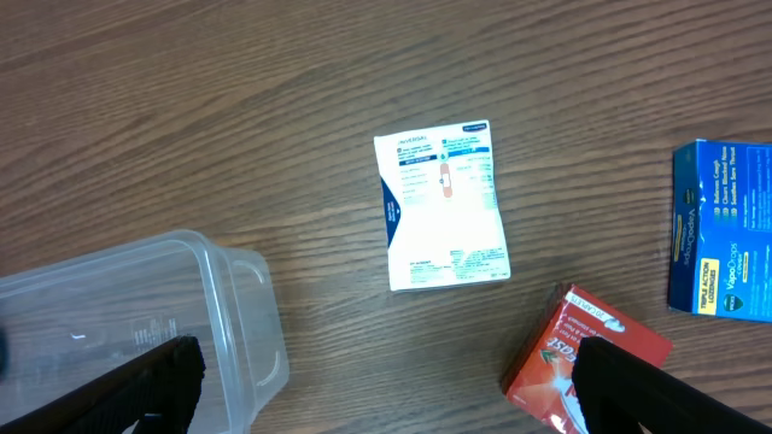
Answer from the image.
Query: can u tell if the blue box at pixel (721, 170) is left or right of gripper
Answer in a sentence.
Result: It's right for the blue box.
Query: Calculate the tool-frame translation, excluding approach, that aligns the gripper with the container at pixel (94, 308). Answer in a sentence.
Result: Go 25.3 centimeters to the left and 14.3 centimeters down.
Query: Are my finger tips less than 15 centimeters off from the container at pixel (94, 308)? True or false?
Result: False
